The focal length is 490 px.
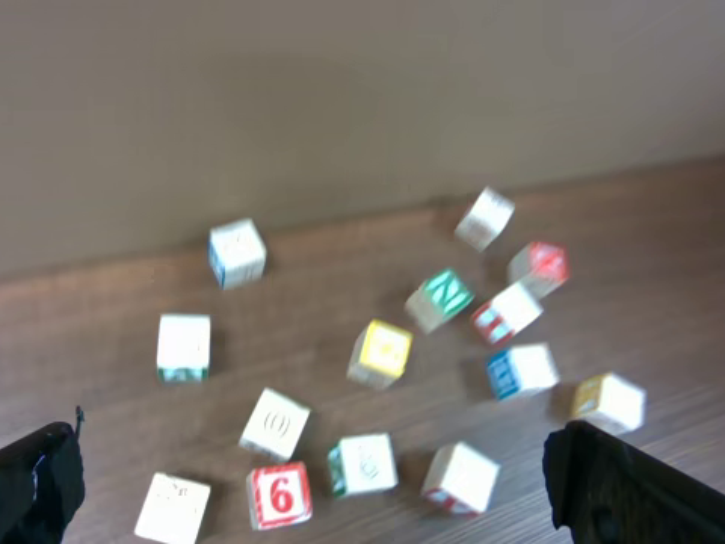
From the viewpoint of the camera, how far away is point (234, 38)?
0.722 feet

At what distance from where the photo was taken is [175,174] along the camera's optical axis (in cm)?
28.2

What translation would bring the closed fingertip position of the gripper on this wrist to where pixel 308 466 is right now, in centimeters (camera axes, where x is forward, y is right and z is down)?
(20.6, -2.5, 8.6)

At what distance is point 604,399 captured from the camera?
357mm

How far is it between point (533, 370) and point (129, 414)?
0.874 ft

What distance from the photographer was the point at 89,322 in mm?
299

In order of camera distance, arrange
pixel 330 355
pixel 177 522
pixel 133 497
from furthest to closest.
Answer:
pixel 330 355 > pixel 133 497 > pixel 177 522

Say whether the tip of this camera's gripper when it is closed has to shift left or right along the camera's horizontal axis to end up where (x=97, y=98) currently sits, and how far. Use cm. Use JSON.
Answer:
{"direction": "left", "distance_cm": 11.4}

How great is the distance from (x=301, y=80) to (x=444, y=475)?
23.9 cm

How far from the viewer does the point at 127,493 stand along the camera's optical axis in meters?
0.263

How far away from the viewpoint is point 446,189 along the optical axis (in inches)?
16.88

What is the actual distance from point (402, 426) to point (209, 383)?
5.17 inches

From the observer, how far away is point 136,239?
31.9cm

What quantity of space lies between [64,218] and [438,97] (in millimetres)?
242

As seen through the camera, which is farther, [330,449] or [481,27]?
[330,449]

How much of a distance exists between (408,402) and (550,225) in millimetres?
233

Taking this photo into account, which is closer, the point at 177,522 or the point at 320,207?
the point at 177,522

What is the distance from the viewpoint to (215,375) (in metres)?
0.308

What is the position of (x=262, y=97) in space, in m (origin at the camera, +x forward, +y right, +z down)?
(0.259, -0.054, -0.093)

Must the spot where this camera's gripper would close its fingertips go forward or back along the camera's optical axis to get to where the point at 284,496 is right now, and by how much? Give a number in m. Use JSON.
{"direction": "forward", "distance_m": 0.165}

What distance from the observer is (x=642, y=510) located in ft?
0.243

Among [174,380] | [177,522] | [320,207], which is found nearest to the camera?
[177,522]

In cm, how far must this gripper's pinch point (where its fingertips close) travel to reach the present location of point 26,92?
20.6

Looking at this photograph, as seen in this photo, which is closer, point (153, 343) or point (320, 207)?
point (153, 343)

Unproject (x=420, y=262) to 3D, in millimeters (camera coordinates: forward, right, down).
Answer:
(402, 46, -8)

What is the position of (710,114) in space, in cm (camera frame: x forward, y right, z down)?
(51.2, 34.4, -15.7)

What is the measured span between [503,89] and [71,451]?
333 mm
